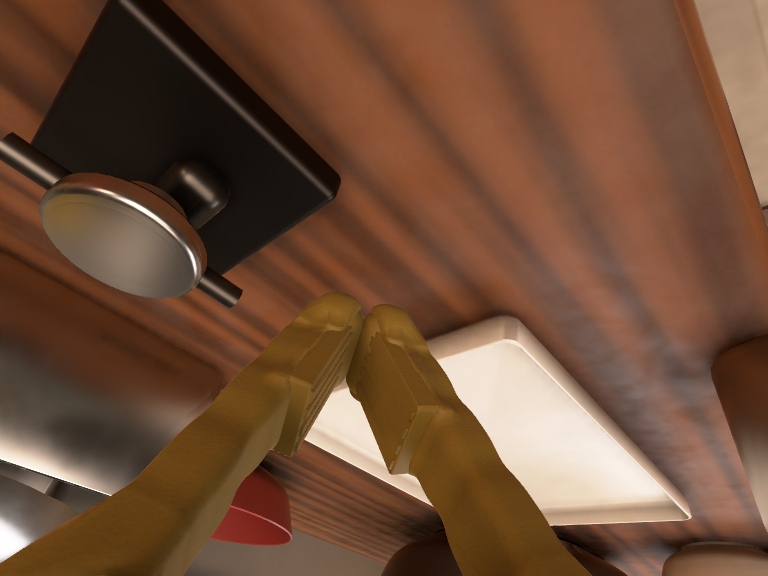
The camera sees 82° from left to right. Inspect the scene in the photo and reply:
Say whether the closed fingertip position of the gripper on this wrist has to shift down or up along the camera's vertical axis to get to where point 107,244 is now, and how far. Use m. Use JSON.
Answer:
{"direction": "up", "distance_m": 0.034}

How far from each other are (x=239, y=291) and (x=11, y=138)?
107 millimetres

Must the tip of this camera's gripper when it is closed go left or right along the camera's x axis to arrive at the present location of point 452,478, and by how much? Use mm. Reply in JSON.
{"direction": "right", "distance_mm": 23}

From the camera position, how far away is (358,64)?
0.627 ft

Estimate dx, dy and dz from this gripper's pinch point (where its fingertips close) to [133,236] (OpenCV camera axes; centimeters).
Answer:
(-9.5, -3.6, 4.7)

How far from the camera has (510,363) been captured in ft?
1.115

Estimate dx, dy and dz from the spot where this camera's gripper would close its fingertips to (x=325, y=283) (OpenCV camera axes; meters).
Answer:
(-0.032, -0.018, 0.172)

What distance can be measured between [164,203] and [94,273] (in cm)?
6.2

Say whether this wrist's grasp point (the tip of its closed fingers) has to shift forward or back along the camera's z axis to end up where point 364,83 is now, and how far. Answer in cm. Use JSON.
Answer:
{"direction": "forward", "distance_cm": 6.2}

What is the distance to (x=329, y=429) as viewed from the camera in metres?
0.492

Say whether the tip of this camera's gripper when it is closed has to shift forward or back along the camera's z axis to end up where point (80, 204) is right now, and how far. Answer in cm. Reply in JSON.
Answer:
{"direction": "forward", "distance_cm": 3.7}

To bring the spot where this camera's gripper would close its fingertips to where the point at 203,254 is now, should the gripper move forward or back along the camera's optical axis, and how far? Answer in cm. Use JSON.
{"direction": "forward", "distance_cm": 6.1}

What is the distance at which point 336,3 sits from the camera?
6.86 inches

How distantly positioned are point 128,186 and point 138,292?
0.062 meters

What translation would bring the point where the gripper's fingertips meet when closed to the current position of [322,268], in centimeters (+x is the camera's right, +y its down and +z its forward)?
(-3.2, -2.8, 16.1)

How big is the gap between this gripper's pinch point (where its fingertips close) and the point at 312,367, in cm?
3.8

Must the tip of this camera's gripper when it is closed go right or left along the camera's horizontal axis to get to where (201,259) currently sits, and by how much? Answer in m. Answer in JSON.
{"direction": "left", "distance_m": 0.071}

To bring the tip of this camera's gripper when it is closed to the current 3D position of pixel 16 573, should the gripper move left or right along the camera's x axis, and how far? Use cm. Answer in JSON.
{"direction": "left", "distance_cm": 3.2}

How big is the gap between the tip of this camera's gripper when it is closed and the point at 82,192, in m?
0.122

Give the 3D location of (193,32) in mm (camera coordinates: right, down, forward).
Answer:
(-81, -108, 187)
